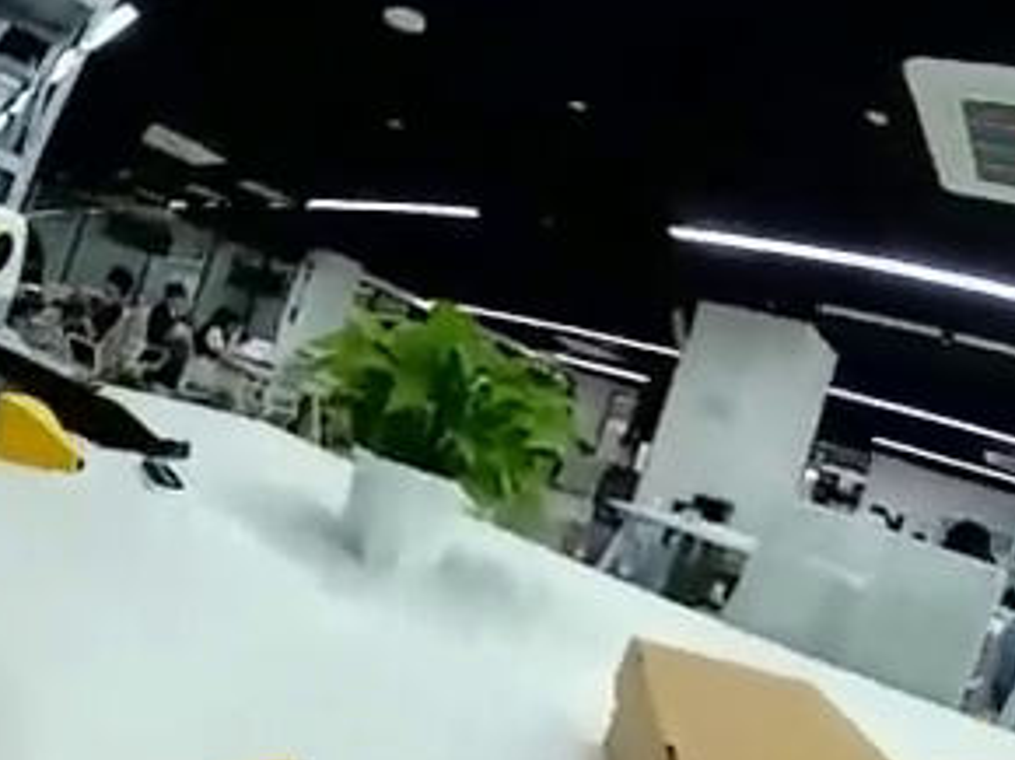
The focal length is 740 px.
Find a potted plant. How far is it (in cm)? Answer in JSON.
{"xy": [449, 422], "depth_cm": 85.3}
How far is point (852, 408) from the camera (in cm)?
530.6
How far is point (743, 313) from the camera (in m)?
5.279
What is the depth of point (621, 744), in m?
0.458
